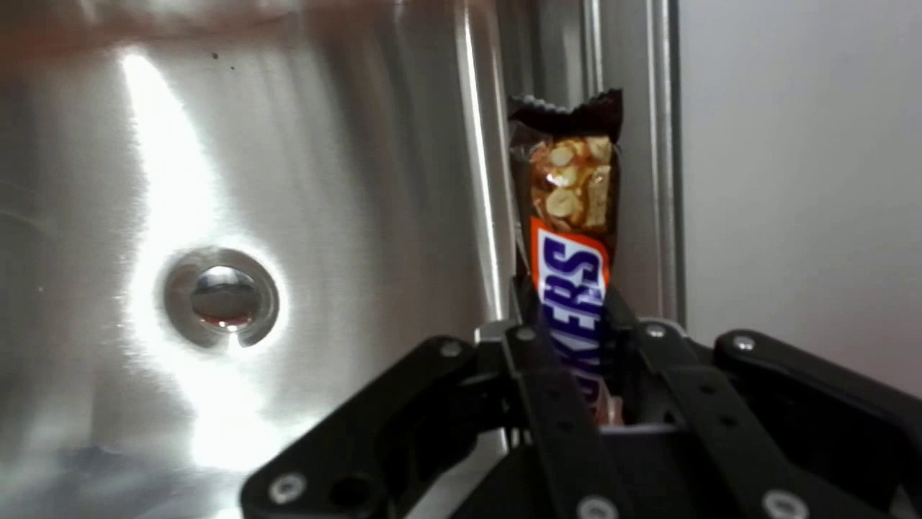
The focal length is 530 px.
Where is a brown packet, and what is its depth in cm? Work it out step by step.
Position in the image: (565, 163)
Endpoints: (523, 257), (613, 257)
Size in pixels = 613 - 523 = 90 px
True size ≈ 2.5 cm
Depth = focal length · true size / size in pixels = 530 · 2.5 / 90 = 14.7 cm
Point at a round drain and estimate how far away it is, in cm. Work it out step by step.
Position in the image: (222, 296)
Endpoints: (165, 297), (276, 297)
Size in pixels = 276 - 165 = 111 px
True size ≈ 6.7 cm
Depth = focal length · true size / size in pixels = 530 · 6.7 / 111 = 32.0 cm
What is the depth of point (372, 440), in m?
0.091
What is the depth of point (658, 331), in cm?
12.8
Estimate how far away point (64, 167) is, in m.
0.300
